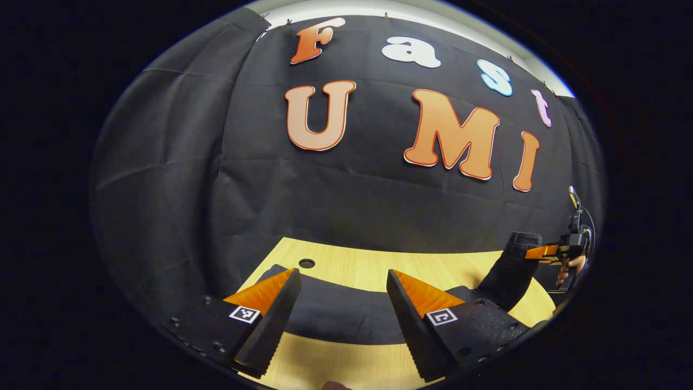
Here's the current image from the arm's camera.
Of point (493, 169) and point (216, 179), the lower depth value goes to point (493, 169).
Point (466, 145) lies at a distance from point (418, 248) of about 48.1 cm.
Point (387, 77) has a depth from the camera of 43.4 cm.
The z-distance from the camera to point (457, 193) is 50.8 cm.
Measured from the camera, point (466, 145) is 44.4 cm away.
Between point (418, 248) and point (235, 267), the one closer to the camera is point (418, 248).
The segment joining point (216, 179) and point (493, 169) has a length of 109.3 cm.
